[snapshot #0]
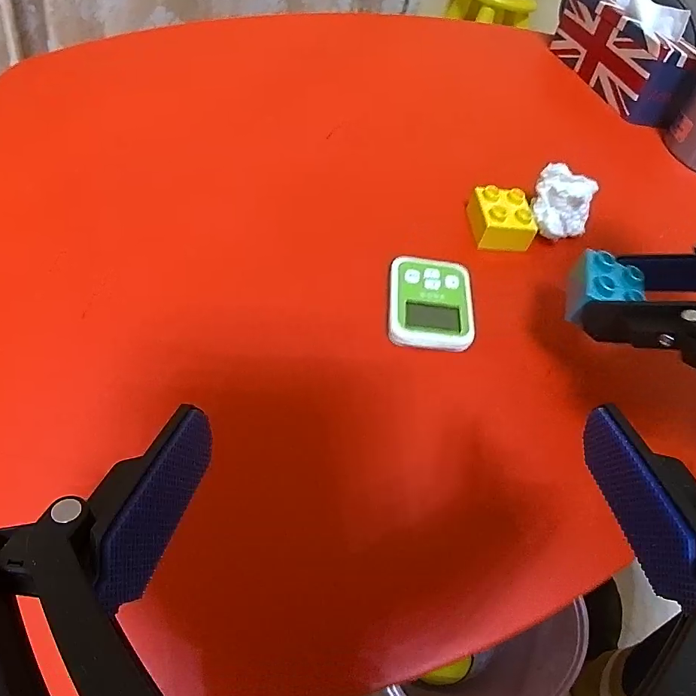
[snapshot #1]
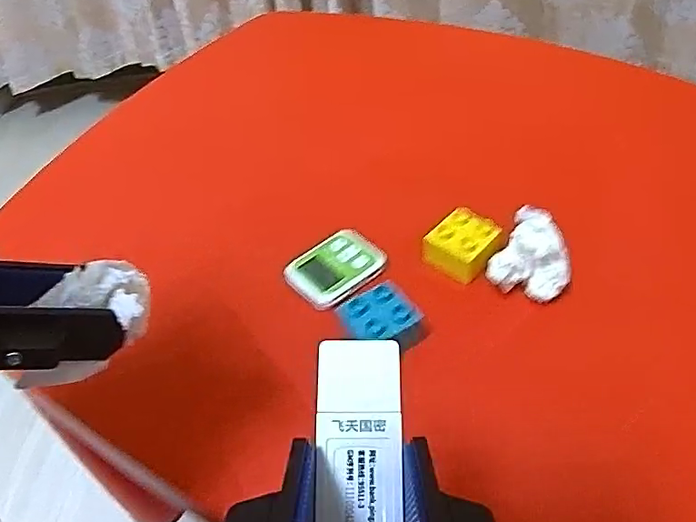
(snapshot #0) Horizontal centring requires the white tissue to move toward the left.
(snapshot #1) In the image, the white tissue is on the right.
